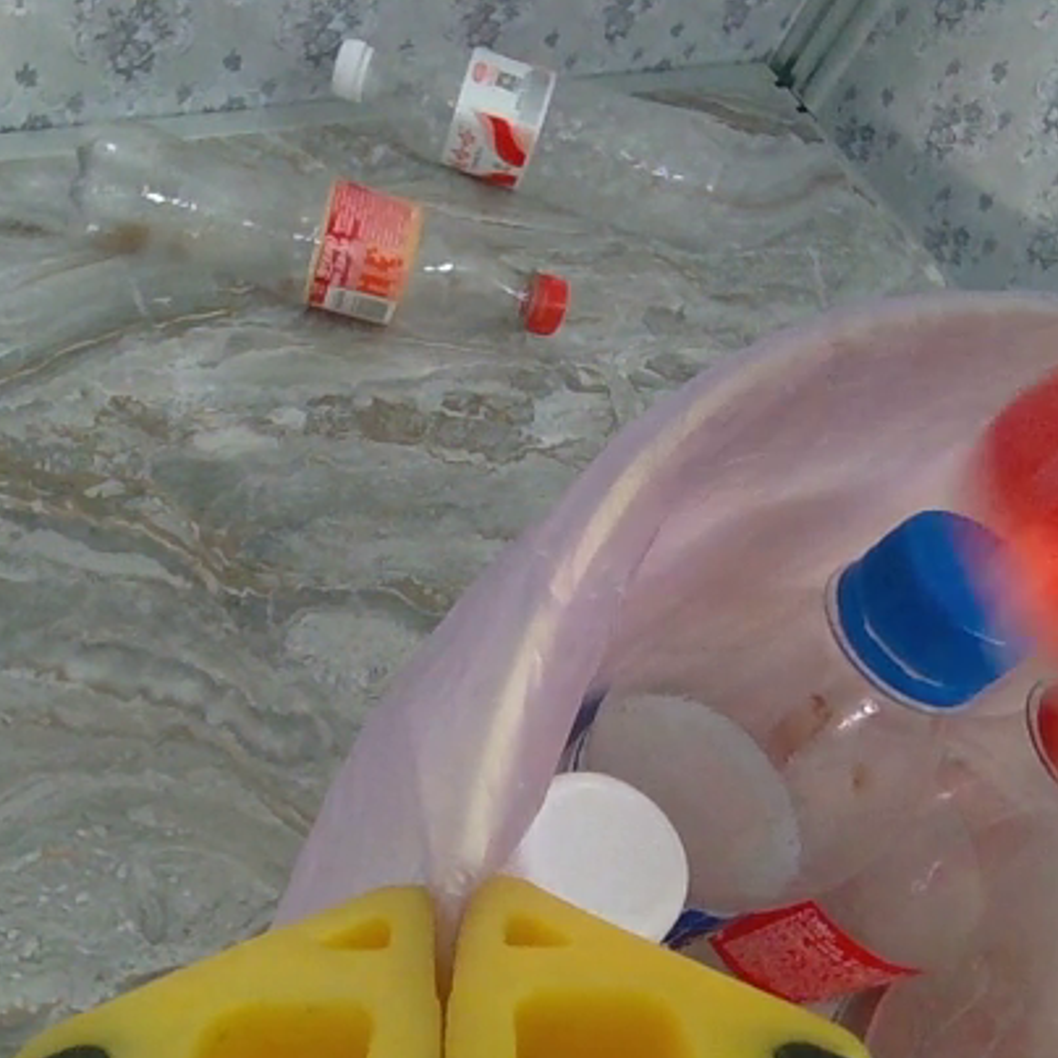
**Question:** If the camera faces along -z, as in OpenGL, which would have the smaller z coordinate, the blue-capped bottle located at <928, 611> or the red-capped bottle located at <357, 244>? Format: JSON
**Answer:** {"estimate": "the red-capped bottle"}

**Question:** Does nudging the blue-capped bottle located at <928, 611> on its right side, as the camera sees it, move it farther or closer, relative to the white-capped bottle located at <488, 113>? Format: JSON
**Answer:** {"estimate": "closer"}

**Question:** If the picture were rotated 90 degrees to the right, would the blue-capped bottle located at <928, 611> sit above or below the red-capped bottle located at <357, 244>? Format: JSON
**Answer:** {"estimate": "below"}

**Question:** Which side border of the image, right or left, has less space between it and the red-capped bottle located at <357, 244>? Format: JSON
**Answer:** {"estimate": "left"}

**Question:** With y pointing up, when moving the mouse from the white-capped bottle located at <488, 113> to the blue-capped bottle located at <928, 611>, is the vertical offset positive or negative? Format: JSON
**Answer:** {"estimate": "negative"}

